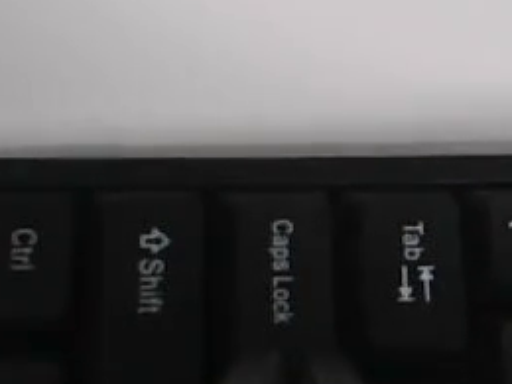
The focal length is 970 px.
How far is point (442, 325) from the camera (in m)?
0.14
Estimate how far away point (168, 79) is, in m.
0.17
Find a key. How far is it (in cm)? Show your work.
Position in the image: (408, 255)
Endpoints: (406, 194), (412, 349)
Size in the image = √((412 - 406)² + (349 - 194)²) = 155 px
True size ≈ 2.3 cm
Distance from the camera = focal length × true size / size in the image = 970 × 2.3 / 155 = 14.4 cm
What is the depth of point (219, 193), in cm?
14.6
